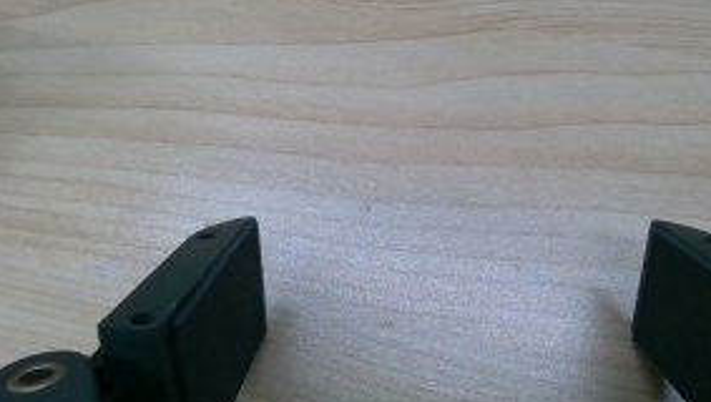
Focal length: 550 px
Given the spot at (310,287) and the spot at (209,81), return the one farther from the camera.
Answer:
the spot at (209,81)
Find the depth of the spot at (594,305). A rough figure will do.
Answer:
about 10 centimeters
i need the depth for the spot at (297,345)
A rough figure will do.
Answer:
about 10 centimeters
Which is the far one, the spot at (536,398) or the spot at (239,199)?
Answer:
the spot at (239,199)
